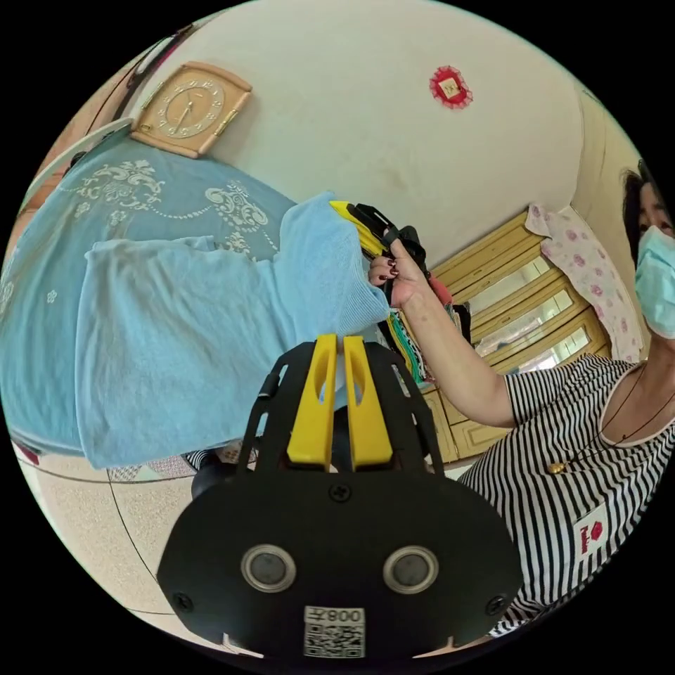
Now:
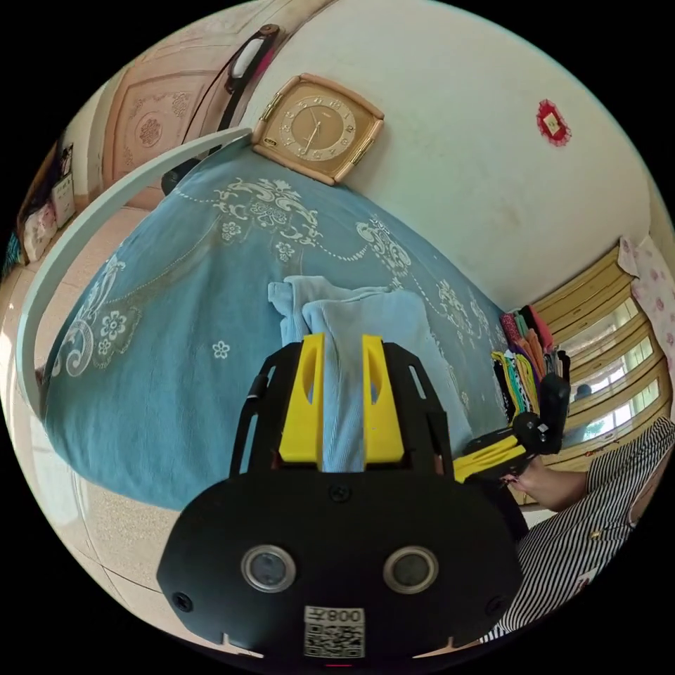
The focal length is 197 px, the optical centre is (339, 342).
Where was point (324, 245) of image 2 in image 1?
[158, 208]
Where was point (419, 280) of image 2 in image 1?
[272, 236]
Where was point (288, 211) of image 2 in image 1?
[136, 185]
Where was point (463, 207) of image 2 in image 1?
[337, 170]
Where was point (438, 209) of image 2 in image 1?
[310, 174]
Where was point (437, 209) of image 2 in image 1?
[310, 174]
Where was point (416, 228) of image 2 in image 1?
[289, 195]
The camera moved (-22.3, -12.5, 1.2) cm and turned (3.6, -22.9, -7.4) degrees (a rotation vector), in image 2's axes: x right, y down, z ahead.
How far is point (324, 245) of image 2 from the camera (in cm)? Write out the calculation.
Same point in image 1: (158, 208)
Lens distortion: too large to triangulate
Depth by eye: about 45.3 cm
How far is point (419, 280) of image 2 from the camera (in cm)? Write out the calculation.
Same point in image 1: (272, 236)
Lens distortion: too large to triangulate
Depth by eye: about 67.9 cm
